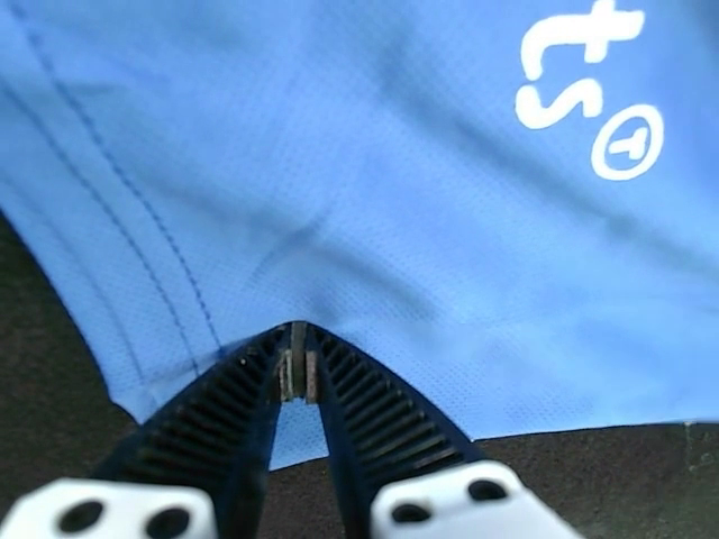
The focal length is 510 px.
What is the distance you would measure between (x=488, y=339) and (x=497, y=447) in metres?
0.07

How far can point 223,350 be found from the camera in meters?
0.13

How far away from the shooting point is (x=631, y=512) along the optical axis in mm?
223

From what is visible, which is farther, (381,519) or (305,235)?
(305,235)

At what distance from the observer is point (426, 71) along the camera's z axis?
0.349ft

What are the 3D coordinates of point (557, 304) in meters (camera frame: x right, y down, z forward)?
(0.059, 0.012, 0.144)

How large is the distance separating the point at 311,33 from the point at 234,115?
0.073 feet

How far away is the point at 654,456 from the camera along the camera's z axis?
20.2 cm

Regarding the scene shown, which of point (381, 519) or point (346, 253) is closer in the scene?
point (381, 519)

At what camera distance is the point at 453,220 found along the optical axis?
0.407 feet

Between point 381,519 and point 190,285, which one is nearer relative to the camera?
point 381,519

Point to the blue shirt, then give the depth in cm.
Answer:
[371,168], 11.4 cm

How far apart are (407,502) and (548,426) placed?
0.10m

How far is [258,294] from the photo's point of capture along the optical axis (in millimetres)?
123

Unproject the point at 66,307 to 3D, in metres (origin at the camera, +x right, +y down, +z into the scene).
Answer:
(-0.063, 0.010, 0.116)

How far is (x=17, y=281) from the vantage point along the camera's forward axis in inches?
4.63

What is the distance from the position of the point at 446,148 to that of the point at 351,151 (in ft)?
0.07

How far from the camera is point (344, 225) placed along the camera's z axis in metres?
0.12
